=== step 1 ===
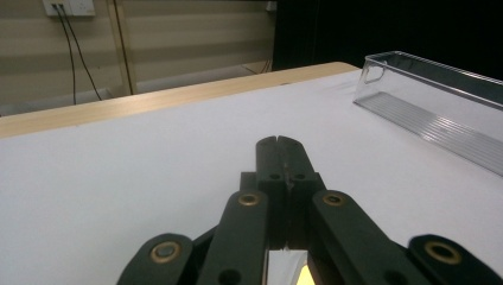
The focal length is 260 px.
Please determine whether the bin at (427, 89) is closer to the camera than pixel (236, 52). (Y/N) Y
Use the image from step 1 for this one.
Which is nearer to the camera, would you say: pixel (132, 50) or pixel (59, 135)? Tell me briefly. Pixel (59, 135), it seems.
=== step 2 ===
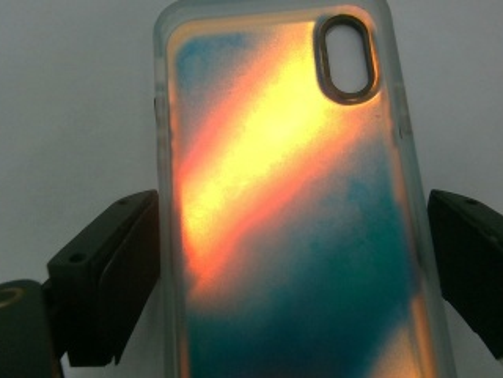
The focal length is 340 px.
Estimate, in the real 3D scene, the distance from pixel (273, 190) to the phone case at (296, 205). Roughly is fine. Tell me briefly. roughly 8 millimeters
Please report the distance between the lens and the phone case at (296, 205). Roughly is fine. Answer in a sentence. The depth is 90 millimeters.
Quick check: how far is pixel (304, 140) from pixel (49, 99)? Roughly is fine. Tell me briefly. Roughly 86 millimeters in a straight line.
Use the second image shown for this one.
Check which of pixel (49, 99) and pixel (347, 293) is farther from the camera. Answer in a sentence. Pixel (49, 99) is more distant.
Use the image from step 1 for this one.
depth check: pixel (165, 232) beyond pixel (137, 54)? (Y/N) N
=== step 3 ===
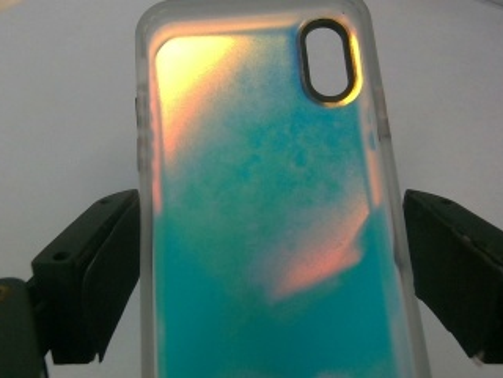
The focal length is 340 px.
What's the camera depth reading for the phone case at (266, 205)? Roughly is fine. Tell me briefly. 86 millimeters.
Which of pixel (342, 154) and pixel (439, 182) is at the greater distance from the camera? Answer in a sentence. Pixel (439, 182) lies farther out.
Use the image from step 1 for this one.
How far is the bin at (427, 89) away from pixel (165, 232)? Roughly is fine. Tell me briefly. 337 millimeters
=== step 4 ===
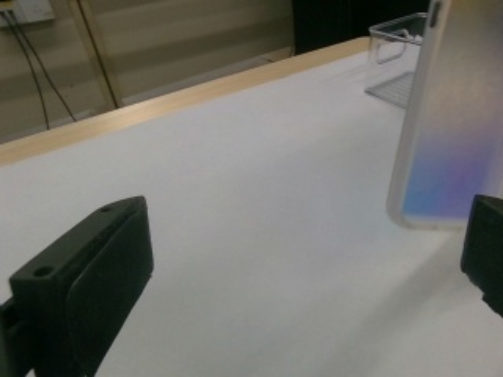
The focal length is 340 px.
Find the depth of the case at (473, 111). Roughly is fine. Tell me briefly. Estimated at 173 millimeters.
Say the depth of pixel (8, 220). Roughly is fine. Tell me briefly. 277 millimeters or so.
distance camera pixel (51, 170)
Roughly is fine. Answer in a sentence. It's 325 millimeters away.
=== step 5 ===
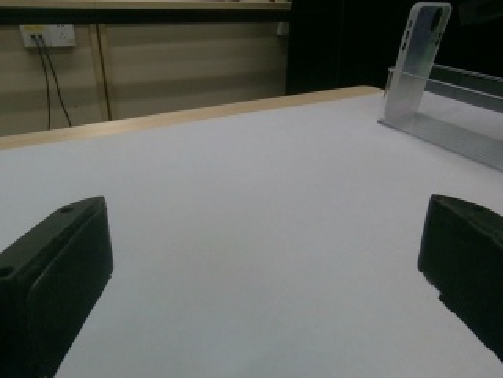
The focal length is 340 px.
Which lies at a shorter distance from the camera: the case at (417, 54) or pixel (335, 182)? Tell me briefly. Looks like pixel (335, 182).
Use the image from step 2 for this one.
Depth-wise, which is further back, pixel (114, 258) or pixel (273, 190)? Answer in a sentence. Pixel (273, 190) lies farther out.
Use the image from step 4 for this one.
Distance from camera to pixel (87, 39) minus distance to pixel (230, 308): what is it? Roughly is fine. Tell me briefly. Looks like 1095 millimeters.
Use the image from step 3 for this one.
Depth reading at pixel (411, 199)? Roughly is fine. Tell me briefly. Roughly 88 millimeters.
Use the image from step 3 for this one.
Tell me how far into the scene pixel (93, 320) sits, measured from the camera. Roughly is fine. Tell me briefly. Somewhere near 68 millimeters.
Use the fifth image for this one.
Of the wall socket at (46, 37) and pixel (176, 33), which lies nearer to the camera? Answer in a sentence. The wall socket at (46, 37) is nearer the lens.
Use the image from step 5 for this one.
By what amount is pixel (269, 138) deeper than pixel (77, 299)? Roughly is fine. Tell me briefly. Roughly 336 millimeters.
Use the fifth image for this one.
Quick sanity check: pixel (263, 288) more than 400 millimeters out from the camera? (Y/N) N
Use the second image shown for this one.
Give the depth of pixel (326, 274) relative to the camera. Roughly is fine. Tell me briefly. 87 millimeters from the camera.
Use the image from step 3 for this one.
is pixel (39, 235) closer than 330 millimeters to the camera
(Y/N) Y
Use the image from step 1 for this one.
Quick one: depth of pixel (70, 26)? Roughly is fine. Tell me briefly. 1100 millimeters, roughly.
